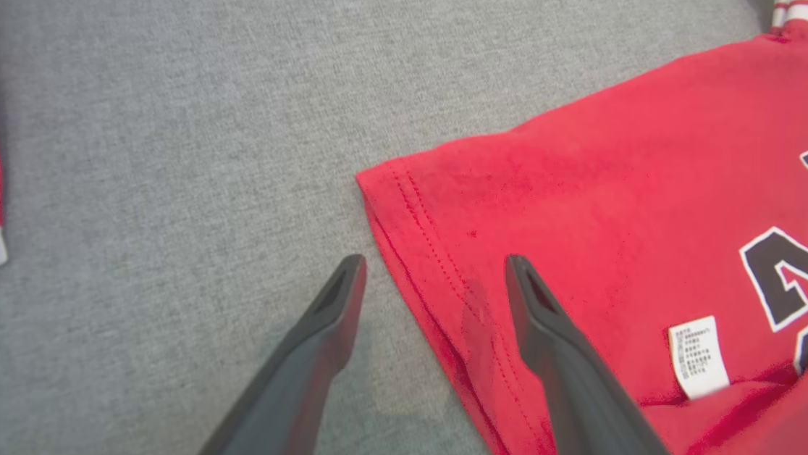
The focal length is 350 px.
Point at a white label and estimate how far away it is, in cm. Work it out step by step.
Location: (701, 372)
Edges: (689, 322), (706, 394)
Apparent size = sqrt((706 - 689)**2 + (394 - 322)**2) = 74 px
True size ~ 3.1 cm
Distance from the camera = focal length * true size / apparent size = 350 * 3.1 / 74 = 14.7 cm
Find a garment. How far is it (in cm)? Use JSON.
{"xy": [684, 195], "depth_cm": 16.4}
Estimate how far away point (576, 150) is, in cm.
15.2
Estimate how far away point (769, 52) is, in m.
0.190
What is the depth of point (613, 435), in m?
0.058
